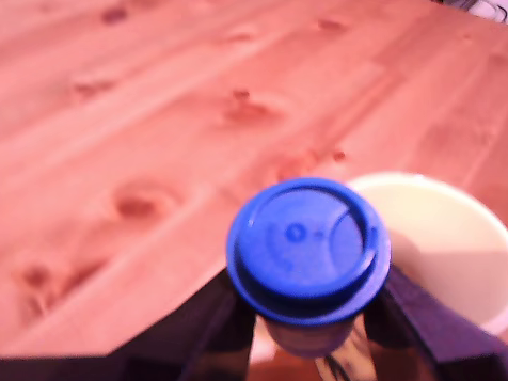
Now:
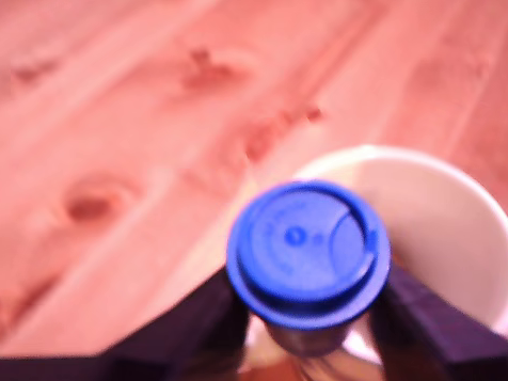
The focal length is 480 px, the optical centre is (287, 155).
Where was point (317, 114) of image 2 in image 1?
[341, 156]
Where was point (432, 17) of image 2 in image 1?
[445, 90]
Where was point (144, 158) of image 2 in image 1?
[187, 172]
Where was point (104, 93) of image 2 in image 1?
[154, 114]
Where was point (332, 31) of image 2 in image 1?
[357, 90]
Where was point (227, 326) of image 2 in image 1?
on the gripper
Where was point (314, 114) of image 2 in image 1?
[338, 155]
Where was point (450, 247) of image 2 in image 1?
[461, 266]
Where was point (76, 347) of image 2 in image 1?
[118, 322]
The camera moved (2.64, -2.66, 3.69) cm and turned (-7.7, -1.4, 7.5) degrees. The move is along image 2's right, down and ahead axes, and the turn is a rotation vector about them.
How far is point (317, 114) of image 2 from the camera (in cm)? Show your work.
Match in image 1: (341, 156)
Lens distortion: small
Without the rotation = (341, 156) rotated by (7.7, 1.4, -7.5) degrees = (349, 83)
Disparity in x = 349 - 317 = 32 px
Pixels from centre = 349 - 287 = 62 px
Depth = (focal length × move right - pixels from centre × move ahead) / disparity = (480 × 2.64 - 62 × 3.69) / 32 = (1267.2 - 228.78) / 32 = 1038.42 / 32 = 32.5 cm
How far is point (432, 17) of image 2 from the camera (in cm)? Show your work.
Match in image 1: (445, 90)
Lens distortion: small
Without the rotation = (445, 90) rotated by (7.7, 1.4, -7.5) degrees = (449, 0)
Disparity in x = 449 - 432 = 17 px
Pixels from centre = 449 - 287 = 162 px
Depth = (focal length × move right - pixels from centre × move ahead) / disparity = (480 × 2.64 - 162 × 3.69) / 17 = (1267.2 - 597.78) / 17 = 669.42 / 17 = 39.4 cm
